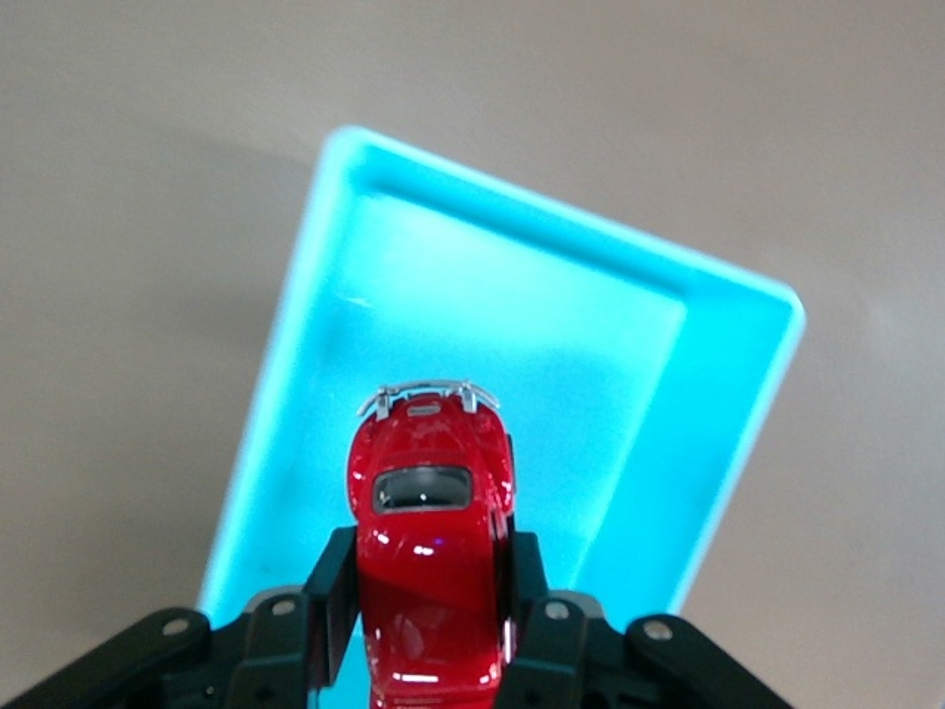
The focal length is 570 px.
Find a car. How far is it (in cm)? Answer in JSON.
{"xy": [431, 468], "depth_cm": 13.9}
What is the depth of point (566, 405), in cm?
38.5
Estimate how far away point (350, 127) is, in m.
0.34
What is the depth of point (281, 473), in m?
0.36
